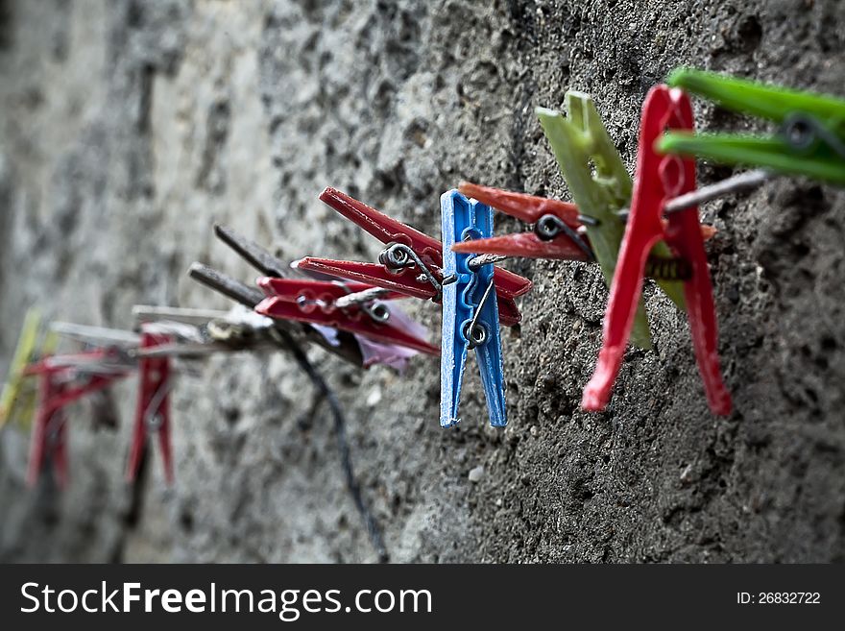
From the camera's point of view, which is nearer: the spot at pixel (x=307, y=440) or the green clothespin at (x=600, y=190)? the green clothespin at (x=600, y=190)
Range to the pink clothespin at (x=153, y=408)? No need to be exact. 69 centimeters
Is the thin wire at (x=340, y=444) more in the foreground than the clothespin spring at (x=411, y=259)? no
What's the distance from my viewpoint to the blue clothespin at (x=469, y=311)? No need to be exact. 45 centimeters
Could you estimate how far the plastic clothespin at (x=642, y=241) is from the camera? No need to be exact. 39 centimeters
